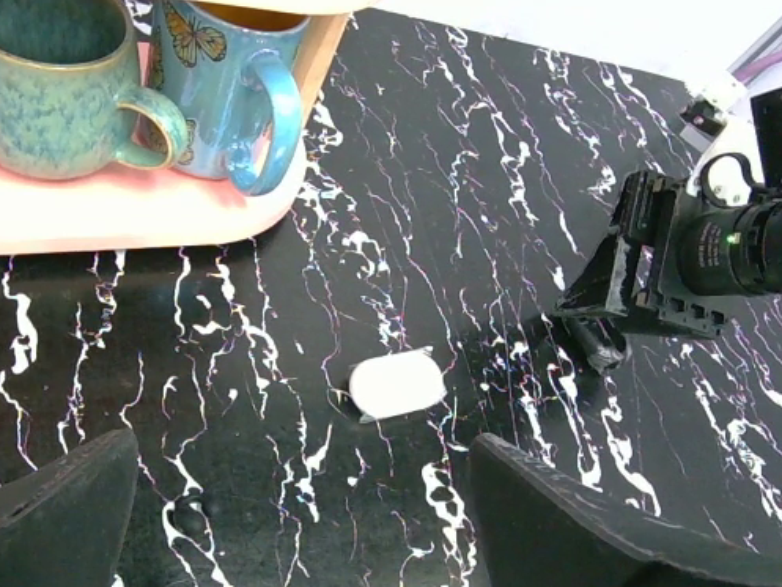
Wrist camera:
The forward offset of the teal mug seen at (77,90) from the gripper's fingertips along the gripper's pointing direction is 22.5 centimetres.
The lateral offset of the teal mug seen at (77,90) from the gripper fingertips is 11.8 centimetres to the left.
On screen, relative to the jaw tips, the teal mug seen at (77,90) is higher.
